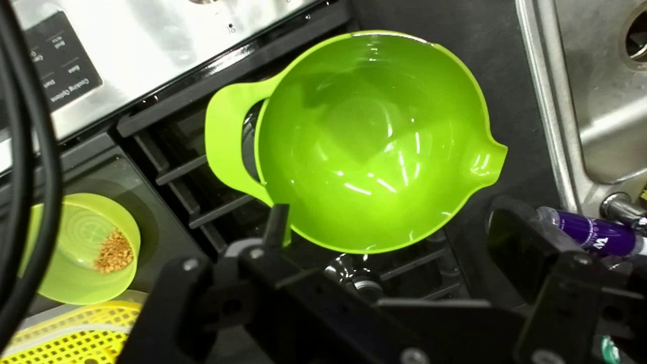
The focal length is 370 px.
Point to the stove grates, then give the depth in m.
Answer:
(220, 210), 0.421 m

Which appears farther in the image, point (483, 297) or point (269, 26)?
point (483, 297)

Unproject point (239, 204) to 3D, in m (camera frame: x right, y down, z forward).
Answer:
(-0.096, 0.025, 0.421)

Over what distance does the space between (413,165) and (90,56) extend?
1.105ft

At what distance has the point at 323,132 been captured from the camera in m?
0.36

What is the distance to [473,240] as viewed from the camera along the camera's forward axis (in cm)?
57.2

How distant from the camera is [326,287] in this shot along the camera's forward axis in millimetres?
92

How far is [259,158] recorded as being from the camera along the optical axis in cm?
29.9

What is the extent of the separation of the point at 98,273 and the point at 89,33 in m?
0.26

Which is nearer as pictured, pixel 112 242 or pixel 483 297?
pixel 112 242

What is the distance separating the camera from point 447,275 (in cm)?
48.6

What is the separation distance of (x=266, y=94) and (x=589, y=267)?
0.23 m

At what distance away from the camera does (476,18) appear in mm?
449

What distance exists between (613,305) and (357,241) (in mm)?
240

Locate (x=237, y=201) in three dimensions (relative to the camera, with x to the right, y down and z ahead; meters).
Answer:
(-0.098, 0.022, 0.420)

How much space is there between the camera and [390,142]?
0.37 meters

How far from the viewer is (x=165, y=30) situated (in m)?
0.36

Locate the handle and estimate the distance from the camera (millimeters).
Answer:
[223, 136], 294 millimeters

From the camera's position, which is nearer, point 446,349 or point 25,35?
point 446,349
